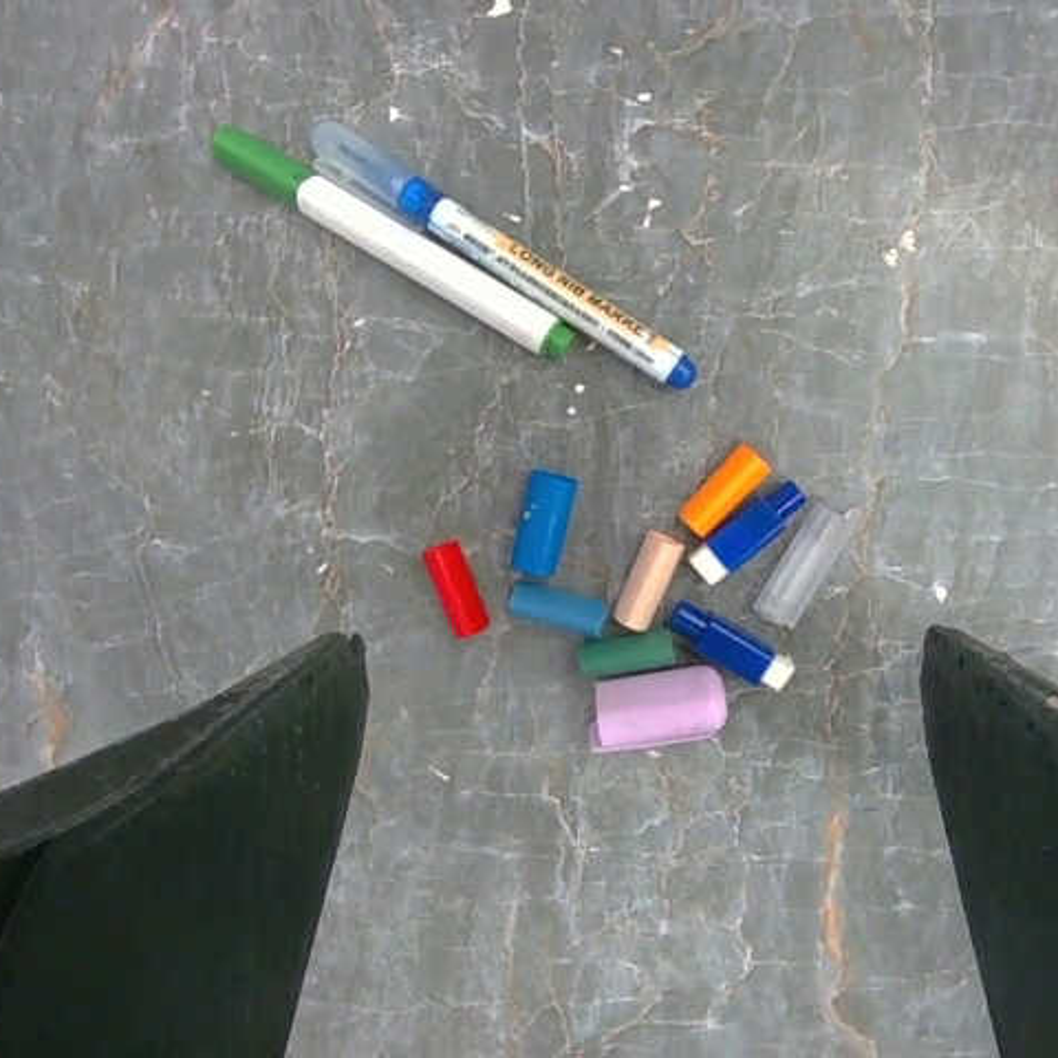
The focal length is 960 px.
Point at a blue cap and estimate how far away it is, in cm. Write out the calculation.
Pixel: (549, 486)
Edges: (531, 577), (556, 472)
Span in the image = √((556 - 531)² + (577 - 472)²) = 108 px
True span ≈ 3.3 cm
Depth = focal length × true span / span in the image = 960 × 3.3 / 108 = 29.3 cm
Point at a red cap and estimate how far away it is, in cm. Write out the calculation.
Pixel: (446, 563)
Edges: (439, 546), (474, 634)
Span in the image = √((474 - 439)² + (634 - 546)²) = 95 px
True span ≈ 3.0 cm
Depth = focal length × true span / span in the image = 960 × 3.0 / 95 = 30.3 cm
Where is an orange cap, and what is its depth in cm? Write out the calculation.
Pixel: (743, 468)
Edges: (690, 528), (757, 455)
Span in the image = √((757 - 690)² + (528 - 455)²) = 99 px
True span ≈ 3.1 cm
Depth = focal length × true span / span in the image = 960 × 3.1 / 99 = 30.1 cm
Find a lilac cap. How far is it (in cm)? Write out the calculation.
Pixel: (660, 706)
Edges: (595, 719), (726, 698)
Span in the image = √((726 - 595)² + (719 - 698)²) = 133 px
True span ≈ 4.1 cm
Depth = focal length × true span / span in the image = 960 × 4.1 / 133 = 29.6 cm
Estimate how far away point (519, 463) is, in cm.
30.4
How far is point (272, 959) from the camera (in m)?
0.112
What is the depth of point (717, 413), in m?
0.300
